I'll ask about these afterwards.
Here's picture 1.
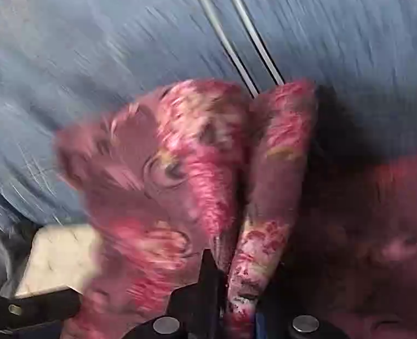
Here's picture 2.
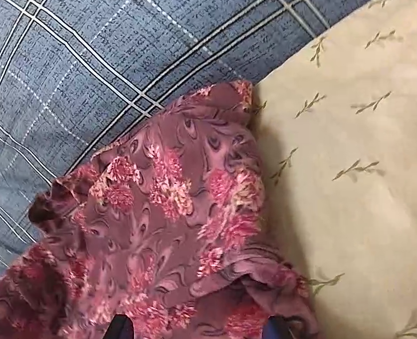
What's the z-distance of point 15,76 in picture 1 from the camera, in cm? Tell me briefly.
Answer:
Depth: 26.7 centimetres.
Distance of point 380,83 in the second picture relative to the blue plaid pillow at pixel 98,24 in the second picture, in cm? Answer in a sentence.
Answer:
The distance is about 22.1 centimetres.
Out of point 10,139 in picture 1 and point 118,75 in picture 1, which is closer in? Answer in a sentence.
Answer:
The closer one is point 118,75 in picture 1.
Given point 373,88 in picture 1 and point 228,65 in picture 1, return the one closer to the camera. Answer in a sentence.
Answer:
It looks like point 373,88 in picture 1 is nearer.
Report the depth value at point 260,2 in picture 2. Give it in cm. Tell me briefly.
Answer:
21.3 centimetres or so.
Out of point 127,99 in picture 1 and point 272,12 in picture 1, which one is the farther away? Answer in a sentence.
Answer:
Point 127,99 in picture 1 is further.
